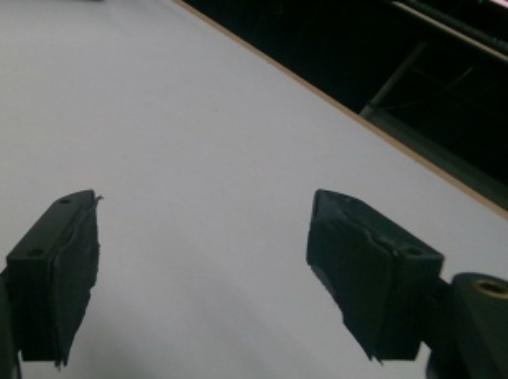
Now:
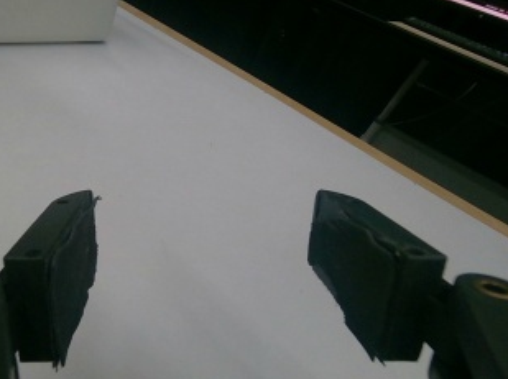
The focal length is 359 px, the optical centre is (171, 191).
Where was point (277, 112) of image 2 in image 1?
[282, 85]
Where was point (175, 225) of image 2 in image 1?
[184, 196]
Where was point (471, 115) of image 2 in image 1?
[461, 103]
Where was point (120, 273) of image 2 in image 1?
[129, 244]
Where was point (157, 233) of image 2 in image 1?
[165, 203]
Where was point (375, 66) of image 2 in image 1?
[371, 48]
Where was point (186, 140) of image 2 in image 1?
[192, 108]
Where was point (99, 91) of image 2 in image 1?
[99, 51]
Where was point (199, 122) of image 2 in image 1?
[205, 90]
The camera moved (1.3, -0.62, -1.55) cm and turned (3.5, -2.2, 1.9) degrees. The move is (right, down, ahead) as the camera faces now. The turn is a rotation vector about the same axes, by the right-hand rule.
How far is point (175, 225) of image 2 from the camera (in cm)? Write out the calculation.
Same point in image 1: (184, 196)
Lens distortion: small
Corrected for the turn = (184, 196) rotated by (-3.5, 2.2, -1.9) degrees = (198, 217)
Disparity in x = 198 − 175 = 23 px
Pixels from centre = 198 − 171 = 27 px
Depth = (focal length × move right − pixels from centre × move ahead) ÷ disparity = (359 × 1.3 − 27 × (-1.55)) ÷ 23 = (466.7 − (-41.85)) ÷ 23 = 508.55 ÷ 23 = 22.1 cm
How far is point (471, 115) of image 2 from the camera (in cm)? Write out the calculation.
Same point in image 1: (461, 103)
Lens distortion: small
Corrected for the turn = (461, 103) rotated by (-3.5, 2.2, -1.9) degrees = (477, 114)
Disparity in x = 477 − 471 = 6 px, too small to triangulate
Depth by eye ≈ 139.8 cm
